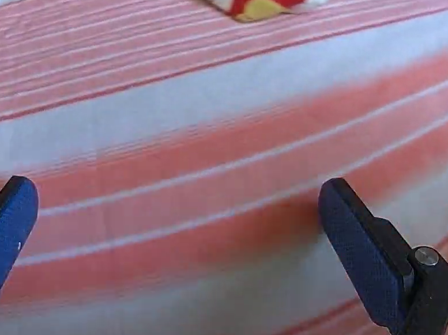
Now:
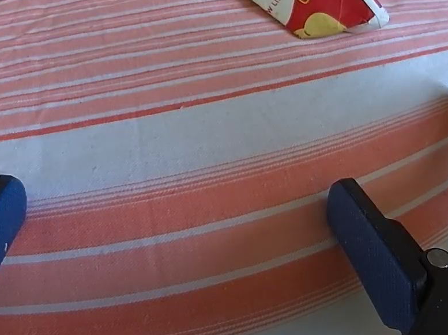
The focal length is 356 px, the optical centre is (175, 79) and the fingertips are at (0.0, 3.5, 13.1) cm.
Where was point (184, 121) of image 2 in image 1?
[131, 99]
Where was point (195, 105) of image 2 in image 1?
[142, 85]
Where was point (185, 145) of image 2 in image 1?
[132, 119]
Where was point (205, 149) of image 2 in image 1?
[150, 121]
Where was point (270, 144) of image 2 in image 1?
[207, 114]
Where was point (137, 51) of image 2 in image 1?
[95, 44]
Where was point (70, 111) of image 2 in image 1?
[37, 98]
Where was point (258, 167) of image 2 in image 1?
[195, 134]
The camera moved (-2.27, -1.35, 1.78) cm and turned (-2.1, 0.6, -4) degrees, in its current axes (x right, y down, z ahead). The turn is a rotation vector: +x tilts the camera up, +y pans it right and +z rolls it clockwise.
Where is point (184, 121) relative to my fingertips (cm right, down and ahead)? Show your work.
In image 1: (131, 99)
Lens distortion: small
Corrected for the turn = (131, 99) rotated by (2.1, -0.6, 4) degrees = (126, 83)
Shift in x = 126 - 184 = -58 px
Pixels from centre = 126 - 175 = -49 px
Depth = (focal length * move right - pixels from centre * move ahead) / shift = (356 * (-2.27) - (-49) * 1.78) / (-58) = (-808.12 - (-87.22)) / (-58) = -720.9 / (-58) = 12.4 cm
Right of the camera = (x - centre x) * depth / focal length = (184 - 175) * 12.4 / 356 = 0.3 cm
Down from the camera = (y - centre y) * depth / focal length = (121 - 79) * 12.4 / 356 = 1.5 cm
Offset = (right, down, depth) - fingertips = (0.3, 1.5, 12.4) - (0.0, 3.5, 13.1) = (0.3, -2.0, -0.7) cm
Between the fingers? no
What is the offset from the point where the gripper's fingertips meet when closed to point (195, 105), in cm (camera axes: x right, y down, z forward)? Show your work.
In image 1: (142, 85)
Lens distortion: small
Corrected for the turn = (142, 85) rotated by (2.1, -0.6, 4) degrees = (138, 70)
Shift in x = 138 - 195 = -57 px
Pixels from centre = 138 - 175 = -37 px
Depth = (focal length * move right - pixels from centre * move ahead) / shift = (356 * (-2.27) - (-37) * 1.78) / (-57) = (-808.12 - (-65.86)) / (-57) = -742.26 / (-57) = 13.0 cm
Right of the camera = (x - centre x) * depth / focal length = (195 - 175) * 13.0 / 356 = 0.7 cm
Down from the camera = (y - centre y) * depth / focal length = (105 - 79) * 13.0 / 356 = 0.9 cm
Offset = (right, down, depth) - fingertips = (0.7, 0.9, 13.0) - (0.0, 3.5, 13.1) = (0.7, -2.6, -0.1) cm
Between the fingers? no
